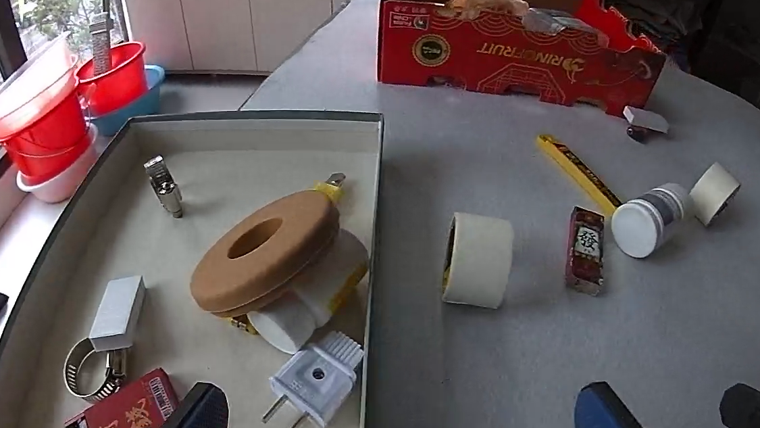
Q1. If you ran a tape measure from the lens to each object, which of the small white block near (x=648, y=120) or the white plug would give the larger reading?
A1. the small white block

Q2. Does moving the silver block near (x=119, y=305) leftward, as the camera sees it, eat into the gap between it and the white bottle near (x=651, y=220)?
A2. no

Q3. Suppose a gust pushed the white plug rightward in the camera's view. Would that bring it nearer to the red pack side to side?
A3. yes

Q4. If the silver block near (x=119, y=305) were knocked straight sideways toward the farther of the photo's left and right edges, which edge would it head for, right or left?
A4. right

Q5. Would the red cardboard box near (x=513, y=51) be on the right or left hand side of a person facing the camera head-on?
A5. left

